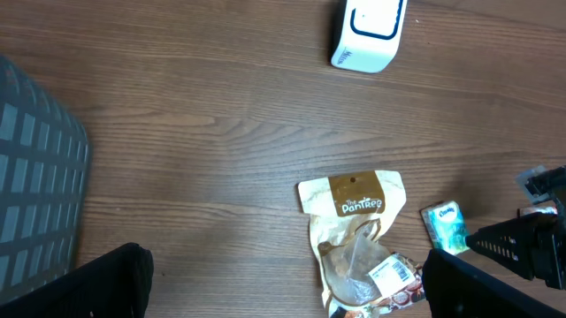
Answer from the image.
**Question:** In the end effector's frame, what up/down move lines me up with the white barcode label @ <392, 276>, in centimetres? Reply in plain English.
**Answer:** Shift 22.4 cm down.

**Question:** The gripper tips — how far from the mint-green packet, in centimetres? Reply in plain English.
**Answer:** Estimated at 42.2 cm.

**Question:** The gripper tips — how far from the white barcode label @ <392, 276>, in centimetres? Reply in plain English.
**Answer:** Estimated at 32.7 cm.

